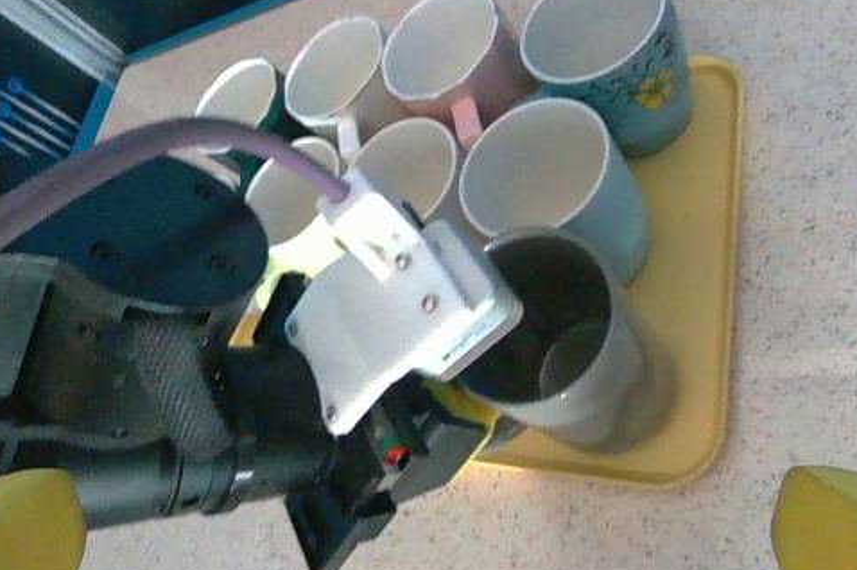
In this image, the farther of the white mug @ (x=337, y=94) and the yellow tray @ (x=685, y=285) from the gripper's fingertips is the white mug.
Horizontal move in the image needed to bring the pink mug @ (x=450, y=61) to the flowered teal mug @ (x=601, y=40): right.
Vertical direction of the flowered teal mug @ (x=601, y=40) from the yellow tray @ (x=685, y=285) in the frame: up
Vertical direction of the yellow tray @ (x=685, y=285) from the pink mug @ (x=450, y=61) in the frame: down
